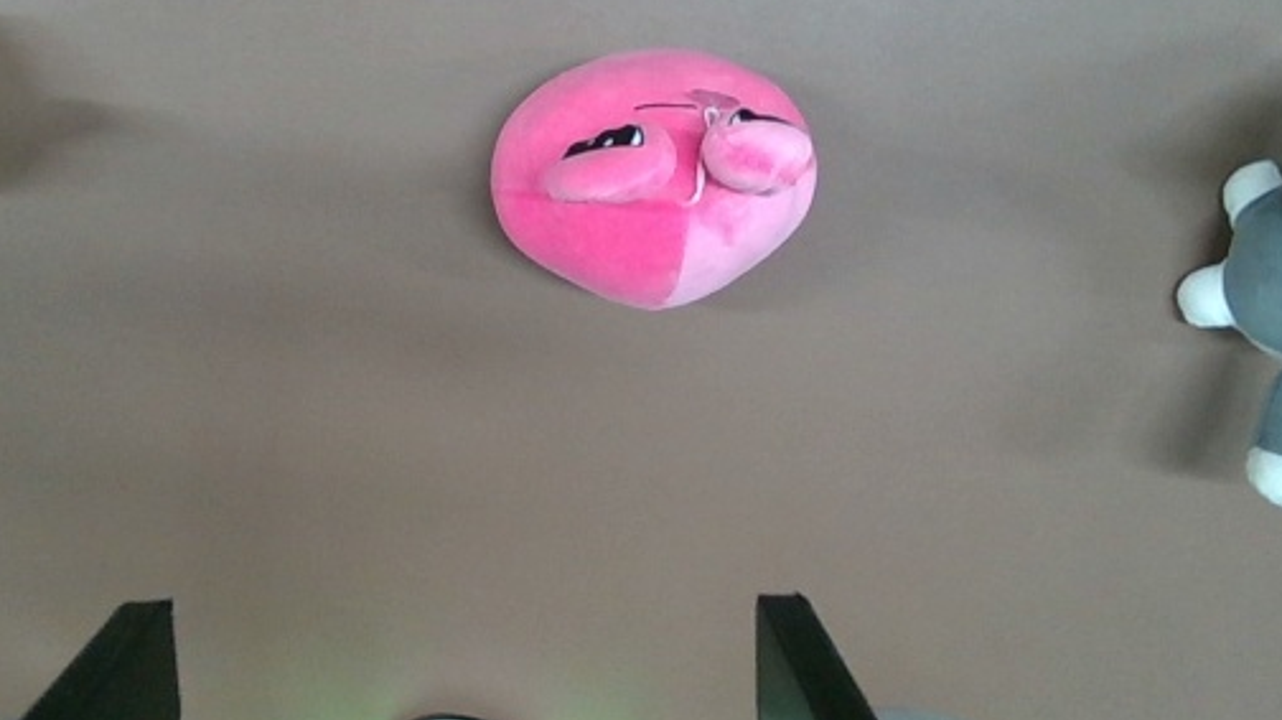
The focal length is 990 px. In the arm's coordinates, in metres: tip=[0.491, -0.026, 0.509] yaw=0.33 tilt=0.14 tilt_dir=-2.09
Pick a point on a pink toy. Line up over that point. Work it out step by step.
Pink toy: at (654, 171)
Where the gripper would land: (577, 221)
Offset right in the image ≈ 0.040 m
Offset up in the image ≈ 0.033 m
Image right, in the arm's axes = (cos(yaw), sin(yaw)) = (cos(0.33), sin(0.33)) = (0.946, 0.324)
Image up, in the arm's axes = (-sin(yaw), cos(yaw)) = (-0.324, 0.946)
Move = offset right × image right + offset up × image up = 0.040 × (0.946, 0.324) + 0.033 × (-0.324, 0.946) = (0.027, 0.044) m
Goal = tip + move = (0.491, -0.026) + (0.027, 0.044) = (0.518, 0.018) m
Distance to move = √(0.027² + 0.044²) = 0.052 m
Lined up already (within 0.02 m)? 0.052 ≥ 0.02, so no
